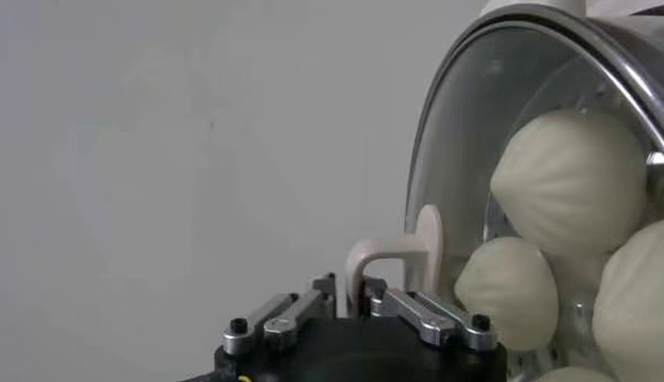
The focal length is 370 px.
Measured from the camera, the surface at (142, 32) is 517mm away.
Comparing how far the surface at (590, 330) and the surface at (471, 303) are from the camera, the nearer is the surface at (590, 330).
The estimated depth of the surface at (66, 193) from the camera is 521mm.
Looking through the camera, the surface at (148, 98) is about 520mm away.
From the lens, the surface at (76, 126) is about 520mm away.
